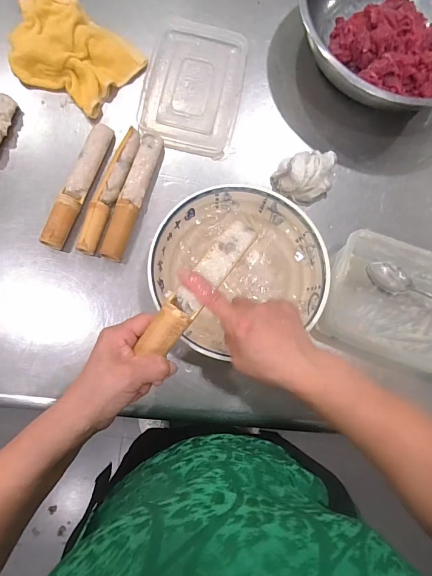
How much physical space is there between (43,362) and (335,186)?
1.654ft

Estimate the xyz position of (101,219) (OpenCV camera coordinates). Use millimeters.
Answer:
(-160, -96, 511)

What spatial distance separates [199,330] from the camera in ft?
1.468

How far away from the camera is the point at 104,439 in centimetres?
120.1

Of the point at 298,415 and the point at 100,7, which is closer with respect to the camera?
the point at 298,415

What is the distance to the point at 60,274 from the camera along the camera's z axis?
514 mm

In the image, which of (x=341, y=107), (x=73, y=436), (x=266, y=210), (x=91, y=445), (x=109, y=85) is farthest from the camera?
(x=91, y=445)

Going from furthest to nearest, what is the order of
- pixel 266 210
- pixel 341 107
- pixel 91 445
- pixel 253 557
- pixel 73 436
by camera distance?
pixel 91 445, pixel 341 107, pixel 266 210, pixel 73 436, pixel 253 557

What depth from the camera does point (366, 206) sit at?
0.582m

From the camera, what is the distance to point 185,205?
18.00 inches

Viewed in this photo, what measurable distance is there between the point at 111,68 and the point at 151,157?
0.574ft

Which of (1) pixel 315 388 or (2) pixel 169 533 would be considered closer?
(2) pixel 169 533

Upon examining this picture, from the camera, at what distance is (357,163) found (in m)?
0.597

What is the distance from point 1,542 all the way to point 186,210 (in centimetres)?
37.7

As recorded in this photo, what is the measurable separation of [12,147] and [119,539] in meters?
0.539

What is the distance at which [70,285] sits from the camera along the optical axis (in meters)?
0.513

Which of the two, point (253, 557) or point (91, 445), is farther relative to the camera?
point (91, 445)

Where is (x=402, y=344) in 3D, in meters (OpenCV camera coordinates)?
(0.268, 0.081, 0.523)

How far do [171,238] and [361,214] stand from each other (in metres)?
0.313

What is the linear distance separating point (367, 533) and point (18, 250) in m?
0.516

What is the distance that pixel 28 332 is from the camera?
0.496m

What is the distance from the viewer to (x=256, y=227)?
490mm

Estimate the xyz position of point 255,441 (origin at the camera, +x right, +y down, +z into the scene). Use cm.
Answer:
(5.0, 19.5, 46.2)
